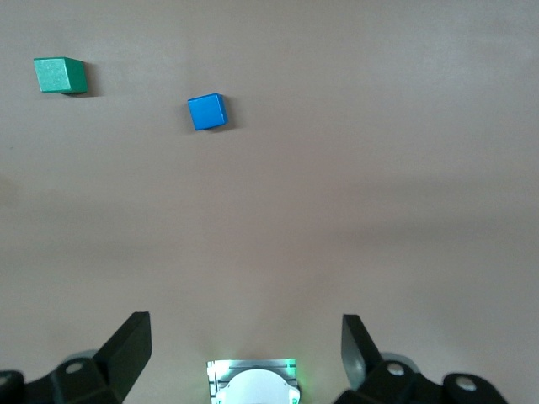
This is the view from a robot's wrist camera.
Q1. Someone told to hand over the right one of the blue cube at pixel (x=208, y=113) and the block at pixel (x=61, y=75), as seen in this photo, gives the blue cube at pixel (x=208, y=113). Was that wrong?
A1. no

Q2. Of the blue cube at pixel (x=208, y=113) or the block at pixel (x=61, y=75), which would a right-moving sweep hit last?
A2. the blue cube

